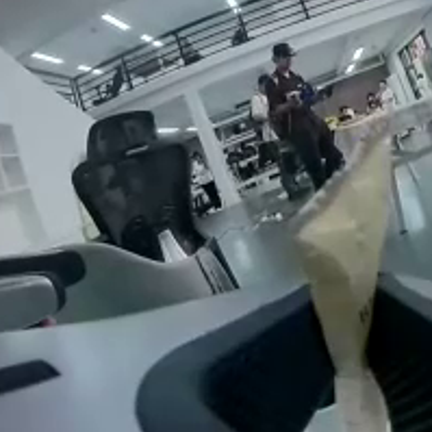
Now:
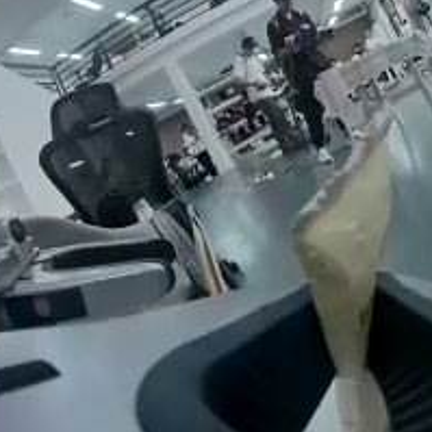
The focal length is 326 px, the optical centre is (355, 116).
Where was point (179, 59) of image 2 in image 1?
[199, 89]
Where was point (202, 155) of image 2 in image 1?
[209, 185]
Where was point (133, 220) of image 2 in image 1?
[156, 250]
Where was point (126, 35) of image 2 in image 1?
[151, 59]
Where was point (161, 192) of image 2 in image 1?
[185, 224]
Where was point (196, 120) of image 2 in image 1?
[207, 150]
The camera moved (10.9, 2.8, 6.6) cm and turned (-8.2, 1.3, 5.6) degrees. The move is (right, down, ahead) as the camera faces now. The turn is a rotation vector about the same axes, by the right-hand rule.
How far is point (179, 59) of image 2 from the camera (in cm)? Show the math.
Match in image 1: (199, 89)
Lens distortion: too large to triangulate
Depth by eye ≈ 563.2 cm
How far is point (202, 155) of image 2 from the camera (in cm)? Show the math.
Match in image 1: (209, 185)
Lens distortion: too large to triangulate
Depth by eye ≈ 624.5 cm
